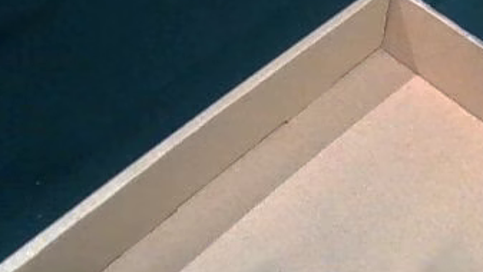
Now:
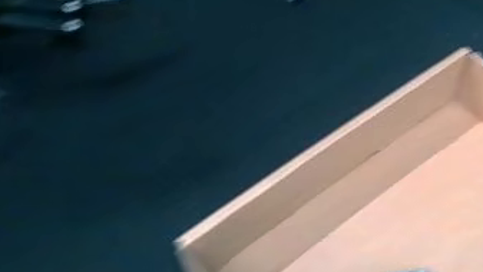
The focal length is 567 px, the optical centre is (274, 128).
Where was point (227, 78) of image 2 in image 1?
[94, 42]
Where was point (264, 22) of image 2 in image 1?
out of view
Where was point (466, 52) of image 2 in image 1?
out of view
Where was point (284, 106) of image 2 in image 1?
[166, 73]
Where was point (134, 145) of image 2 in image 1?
out of view
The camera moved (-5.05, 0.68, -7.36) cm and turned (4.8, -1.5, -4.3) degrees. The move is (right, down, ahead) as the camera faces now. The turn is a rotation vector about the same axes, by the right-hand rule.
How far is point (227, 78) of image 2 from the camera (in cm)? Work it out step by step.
Match in image 1: (94, 42)
Lens distortion: small
Corrected for the turn = (94, 42) rotated by (-4.8, 1.5, 4.3) degrees = (117, 78)
Shift in x = 117 − 227 = -110 px
Pixels from centre = 117 − 274 = -157 px
Depth = (focal length × move right − pixels from centre × move ahead) / shift = (567 × (-5.05) − (-157) × (-7.36)) / (-110) = (-2863.35 − 1155.52) / (-110) = -4018.87 / (-110) = 36.5 cm
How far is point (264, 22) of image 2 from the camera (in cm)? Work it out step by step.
Match in image 1: out of view, so can't triangulate
Depth ≈ 40.0 cm
